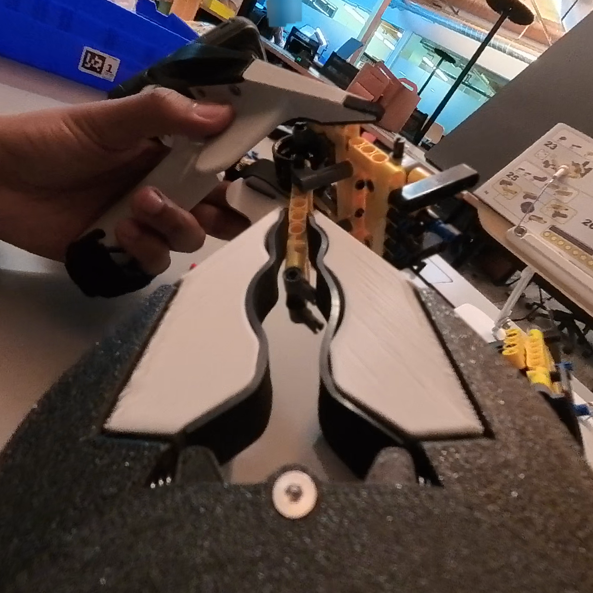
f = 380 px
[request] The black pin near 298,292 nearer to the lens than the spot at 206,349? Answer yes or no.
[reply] no
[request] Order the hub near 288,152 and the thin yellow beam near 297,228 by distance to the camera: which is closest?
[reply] the thin yellow beam
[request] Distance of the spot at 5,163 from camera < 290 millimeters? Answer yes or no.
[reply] yes
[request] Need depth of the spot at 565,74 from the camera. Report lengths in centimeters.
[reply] 43.0 centimeters
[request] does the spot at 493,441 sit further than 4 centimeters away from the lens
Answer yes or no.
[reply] yes
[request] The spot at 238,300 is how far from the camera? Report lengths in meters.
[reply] 0.092 meters
